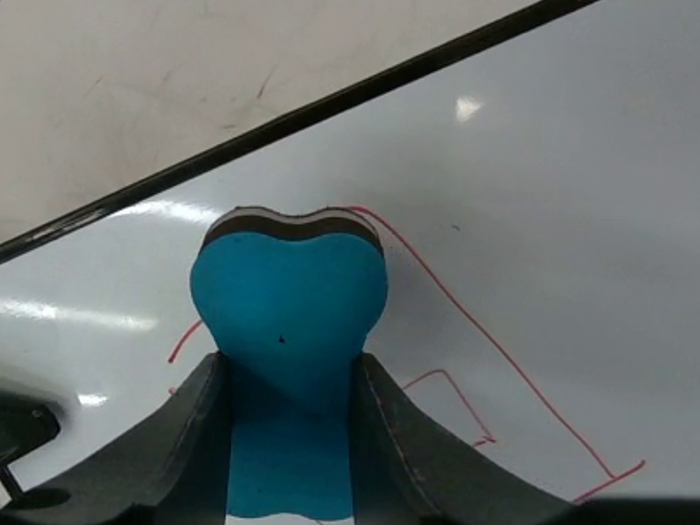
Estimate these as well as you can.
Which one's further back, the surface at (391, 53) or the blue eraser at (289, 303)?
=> the surface at (391, 53)
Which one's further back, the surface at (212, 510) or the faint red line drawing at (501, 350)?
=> the faint red line drawing at (501, 350)
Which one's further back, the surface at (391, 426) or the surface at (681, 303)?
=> the surface at (681, 303)
